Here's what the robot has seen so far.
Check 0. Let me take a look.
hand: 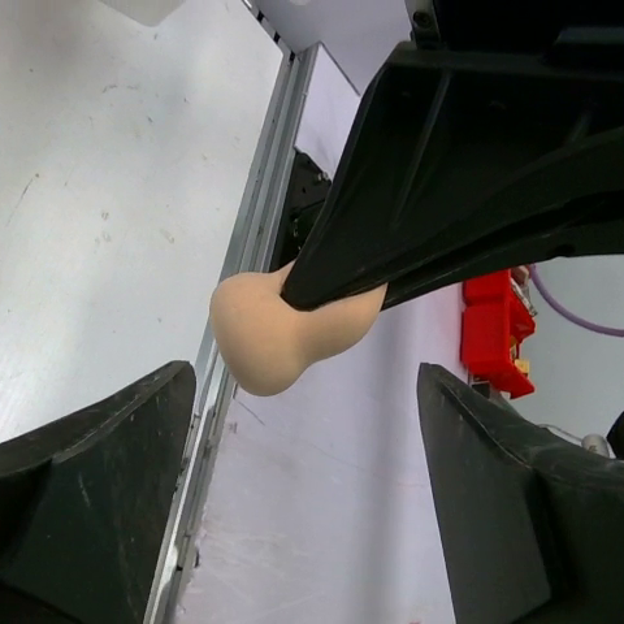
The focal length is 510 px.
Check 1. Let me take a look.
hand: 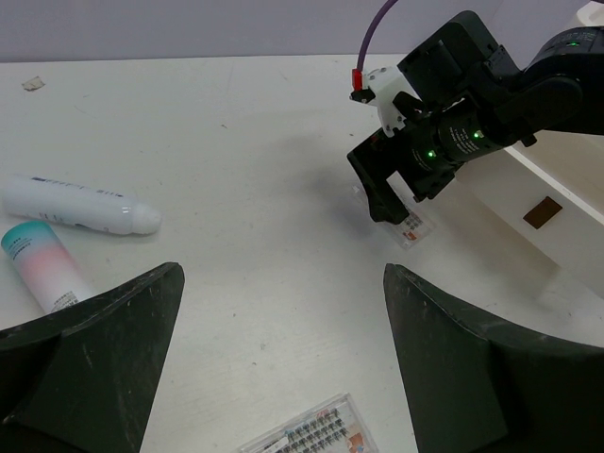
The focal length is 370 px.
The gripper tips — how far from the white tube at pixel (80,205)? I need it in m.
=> 0.329 metres
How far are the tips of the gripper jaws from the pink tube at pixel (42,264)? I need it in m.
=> 0.301 metres
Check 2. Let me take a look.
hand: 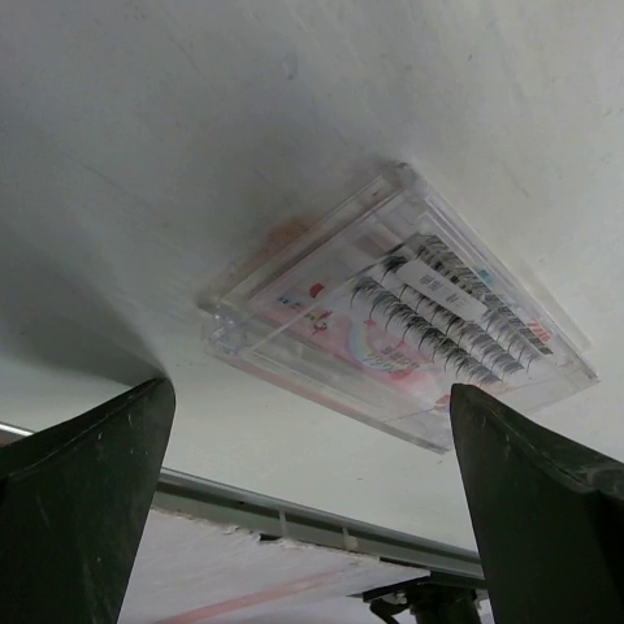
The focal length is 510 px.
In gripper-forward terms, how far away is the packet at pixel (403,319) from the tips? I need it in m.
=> 0.008 metres
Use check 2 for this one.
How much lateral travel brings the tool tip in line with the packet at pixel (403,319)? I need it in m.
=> right: 0.028 metres
